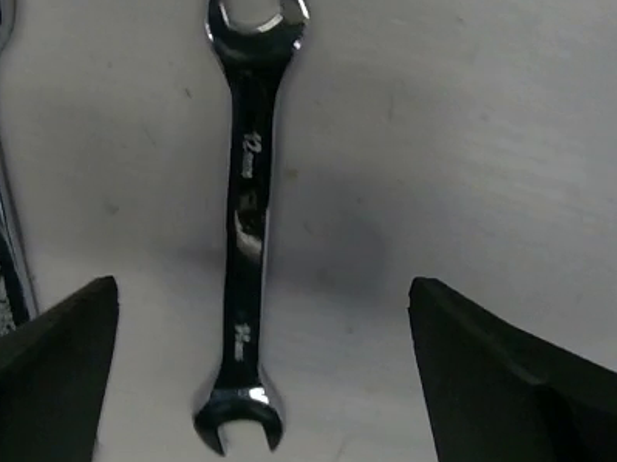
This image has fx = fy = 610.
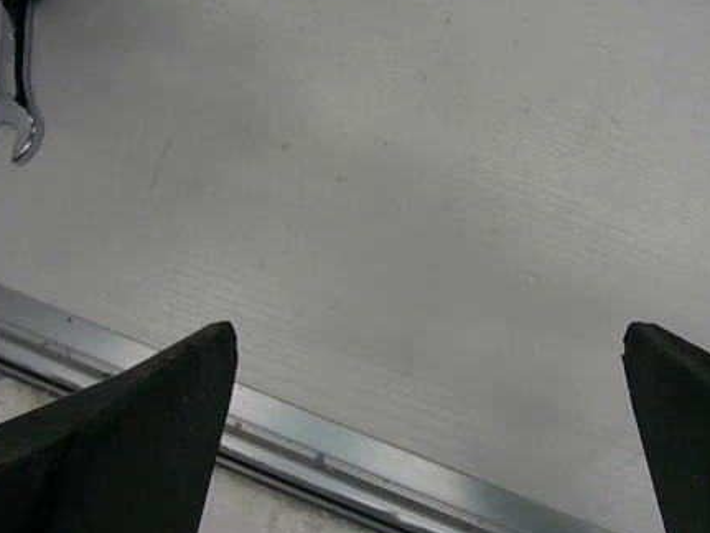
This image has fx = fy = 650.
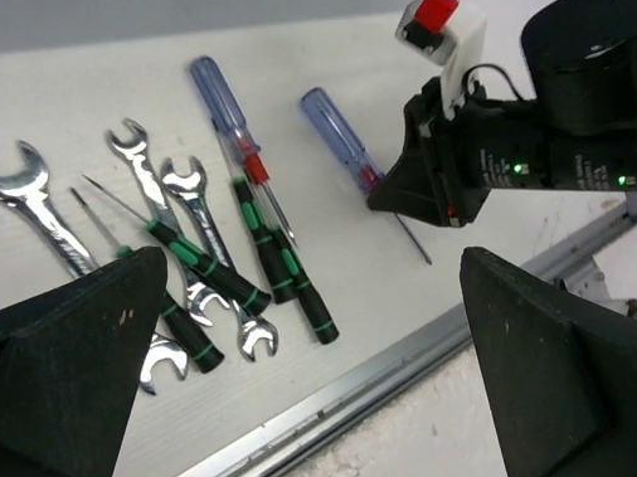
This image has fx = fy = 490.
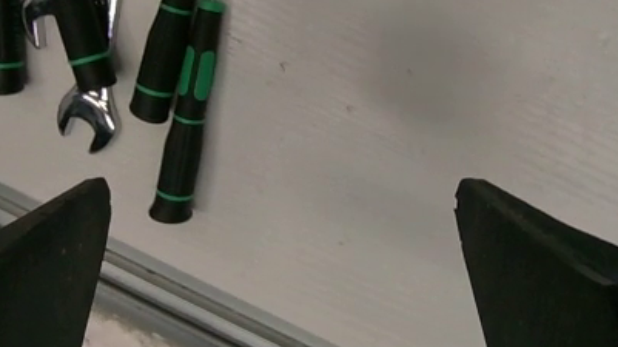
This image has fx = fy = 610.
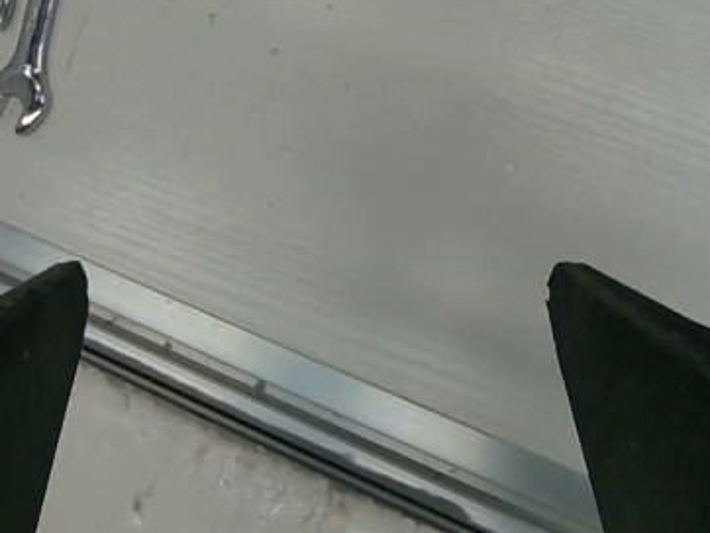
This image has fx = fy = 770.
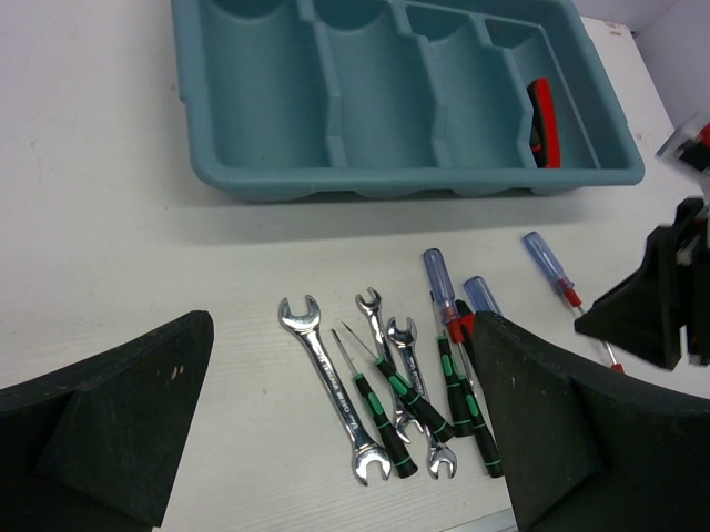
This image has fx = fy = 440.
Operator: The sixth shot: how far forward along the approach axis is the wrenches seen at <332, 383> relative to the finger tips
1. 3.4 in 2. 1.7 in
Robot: 1
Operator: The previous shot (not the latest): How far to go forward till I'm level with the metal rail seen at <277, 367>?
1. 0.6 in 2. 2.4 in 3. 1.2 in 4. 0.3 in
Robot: 2
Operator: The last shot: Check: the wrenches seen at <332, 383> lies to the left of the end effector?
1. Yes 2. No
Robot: 1
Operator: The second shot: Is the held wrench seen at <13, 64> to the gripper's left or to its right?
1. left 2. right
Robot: 1
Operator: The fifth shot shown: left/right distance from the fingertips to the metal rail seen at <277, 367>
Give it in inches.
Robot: Left by 0.6 in.
